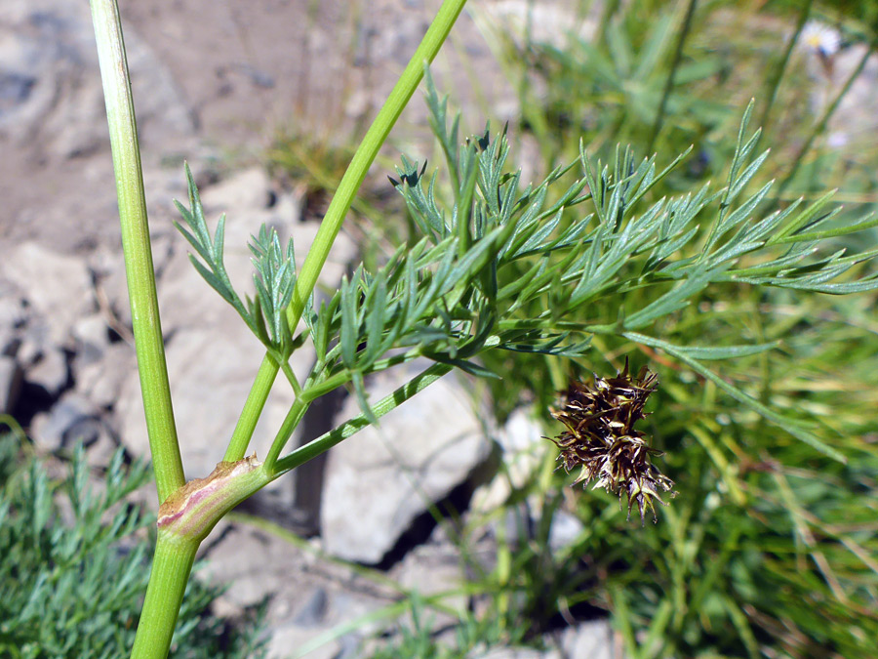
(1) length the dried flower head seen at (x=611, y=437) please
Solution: Approx. 25 mm.
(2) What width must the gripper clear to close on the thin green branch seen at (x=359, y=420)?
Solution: Approx. 2 mm.
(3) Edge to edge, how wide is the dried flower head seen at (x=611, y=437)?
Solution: Approx. 16 mm.
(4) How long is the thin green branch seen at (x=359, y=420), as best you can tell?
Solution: Approx. 32 mm.
